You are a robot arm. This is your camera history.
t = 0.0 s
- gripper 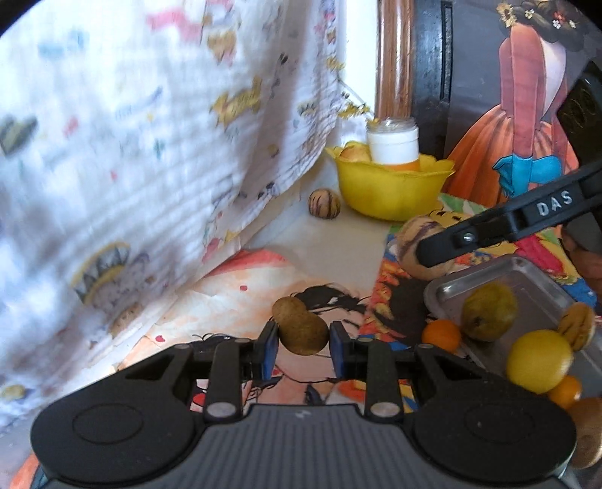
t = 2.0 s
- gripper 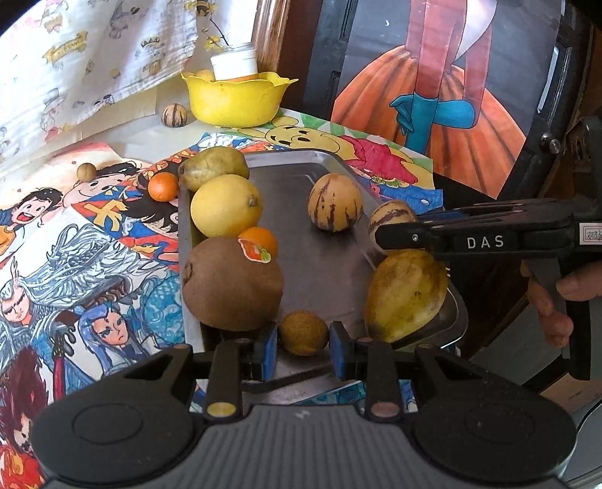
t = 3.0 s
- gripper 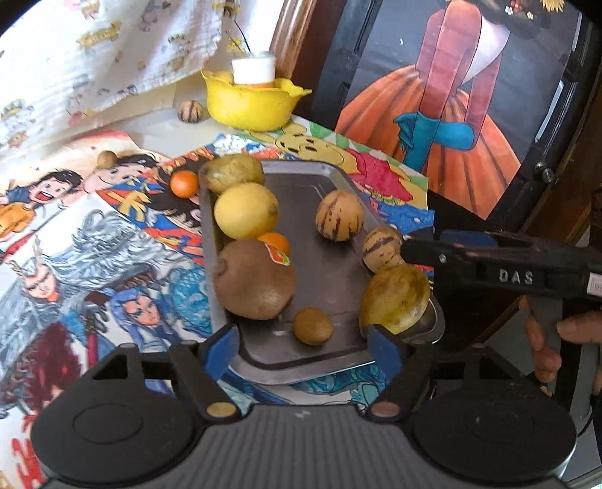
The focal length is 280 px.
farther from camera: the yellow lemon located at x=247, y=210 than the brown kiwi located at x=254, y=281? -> Yes
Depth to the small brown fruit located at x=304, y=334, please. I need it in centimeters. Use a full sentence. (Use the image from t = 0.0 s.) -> The small brown fruit located at x=304, y=334 has a depth from the camera of 14.6 centimetres.
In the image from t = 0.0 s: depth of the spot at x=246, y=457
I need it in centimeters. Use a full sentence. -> The camera sees the spot at x=246, y=457 at a depth of 4.3 centimetres.
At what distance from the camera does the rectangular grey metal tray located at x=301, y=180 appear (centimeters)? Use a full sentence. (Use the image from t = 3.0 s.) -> The z-distance from the camera to the rectangular grey metal tray located at x=301, y=180 is 37.5 centimetres.
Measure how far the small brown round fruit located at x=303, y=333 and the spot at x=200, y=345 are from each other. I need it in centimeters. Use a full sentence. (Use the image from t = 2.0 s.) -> distance from the small brown round fruit located at x=303, y=333 to the spot at x=200, y=345 is roughly 5.9 centimetres
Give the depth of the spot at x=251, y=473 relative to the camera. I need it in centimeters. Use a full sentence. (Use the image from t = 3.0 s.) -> By my estimate, the spot at x=251, y=473 is 3.8 centimetres from the camera.
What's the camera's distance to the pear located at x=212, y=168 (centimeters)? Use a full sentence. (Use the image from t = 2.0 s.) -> By my estimate, the pear located at x=212, y=168 is 24.2 centimetres from the camera.
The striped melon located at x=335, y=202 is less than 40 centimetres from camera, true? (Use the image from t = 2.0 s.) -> Yes
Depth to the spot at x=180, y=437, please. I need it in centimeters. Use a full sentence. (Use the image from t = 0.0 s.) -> Looking through the camera, the spot at x=180, y=437 is about 4.6 centimetres away.
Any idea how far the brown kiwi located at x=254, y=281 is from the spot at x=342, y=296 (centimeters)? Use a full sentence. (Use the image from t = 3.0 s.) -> The brown kiwi located at x=254, y=281 and the spot at x=342, y=296 sit about 9.8 centimetres from each other.
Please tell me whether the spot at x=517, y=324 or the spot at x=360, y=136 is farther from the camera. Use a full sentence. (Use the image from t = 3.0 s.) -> Comparing the spot at x=517, y=324 with the spot at x=360, y=136, the object at greater depth is the spot at x=360, y=136.
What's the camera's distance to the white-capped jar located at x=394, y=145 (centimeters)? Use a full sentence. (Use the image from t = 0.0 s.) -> Measured from the camera, the white-capped jar located at x=394, y=145 is 37.0 centimetres away.
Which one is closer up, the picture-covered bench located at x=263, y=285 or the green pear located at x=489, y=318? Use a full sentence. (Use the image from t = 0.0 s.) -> From the camera's viewpoint, the closer of the picture-covered bench located at x=263, y=285 and the green pear located at x=489, y=318 is the green pear.
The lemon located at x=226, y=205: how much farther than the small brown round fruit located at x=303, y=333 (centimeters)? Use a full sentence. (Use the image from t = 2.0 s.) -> The front-to-back separation from the small brown round fruit located at x=303, y=333 back to the lemon located at x=226, y=205 is 4.7 centimetres.
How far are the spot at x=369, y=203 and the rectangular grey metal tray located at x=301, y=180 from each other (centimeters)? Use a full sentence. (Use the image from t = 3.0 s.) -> A straight line from the spot at x=369, y=203 to the rectangular grey metal tray located at x=301, y=180 would be 10.1 centimetres long.
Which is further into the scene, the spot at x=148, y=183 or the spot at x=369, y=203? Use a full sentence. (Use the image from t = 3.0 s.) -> Of the spot at x=148, y=183 and the spot at x=369, y=203, the one farther from the camera is the spot at x=369, y=203.
